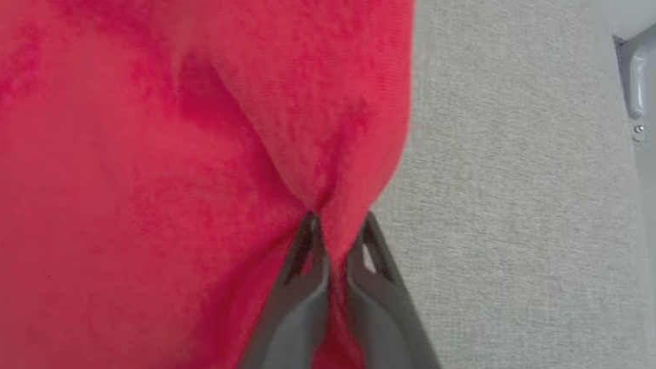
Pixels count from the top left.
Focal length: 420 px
distance camera to pixel (x=518, y=213): 24.1 cm.
farther target (pixel (x=454, y=211), pixel (x=586, y=177)): Pixel (x=586, y=177).
distance from pixel (x=523, y=211) to pixel (x=518, y=213): 0.4 cm.
farther of pixel (x=567, y=150) and pixel (x=537, y=366): Pixel (x=567, y=150).
pixel (x=439, y=99) z distance from camera: 23.8 cm.
distance camera to pixel (x=523, y=211): 24.2 cm.
